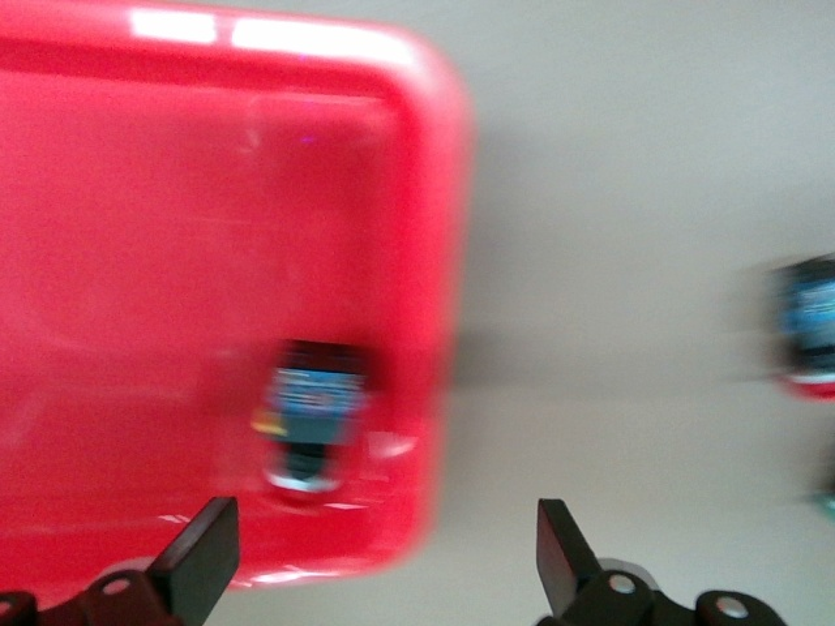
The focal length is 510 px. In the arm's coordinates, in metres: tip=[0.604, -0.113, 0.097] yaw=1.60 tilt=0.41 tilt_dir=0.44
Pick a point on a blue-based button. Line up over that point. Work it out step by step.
Blue-based button: pixel (315, 417)
Spot straight below the gripper: (365, 356)
Gap right in the picture ~ -0.025 m
Gap up in the picture ~ -0.011 m
Picture right, in the arm's axes = (cos(yaw), sin(yaw)) = (cos(1.60), sin(1.60)) = (-0.029, 1.000)
Picture up, in the arm's axes = (-sin(yaw), cos(yaw)) = (-1.000, -0.029)
Move = gap right * picture right + gap up * picture up = -0.025 * (-0.029, 1.000) + (-0.011) * (-1.000, -0.029) = (0.012, -0.025) m
Target = tip + move = (0.604, -0.113) + (0.012, -0.025) = (0.616, -0.138) m
Distance to move = sqrt(0.012**2 + (-0.025)**2) = 0.028 m
Lined up already (within 0.02 m)? 0.028 >= 0.02, so no
